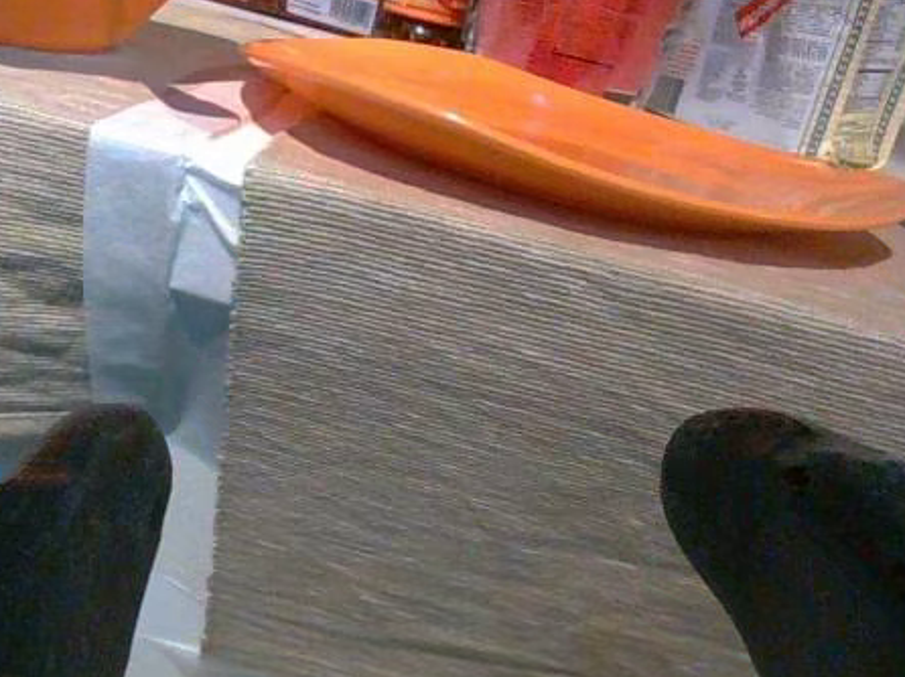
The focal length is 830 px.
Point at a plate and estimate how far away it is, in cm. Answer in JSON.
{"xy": [465, 130], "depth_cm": 18.2}
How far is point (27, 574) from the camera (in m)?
0.066
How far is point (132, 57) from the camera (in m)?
0.273
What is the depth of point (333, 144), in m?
0.217
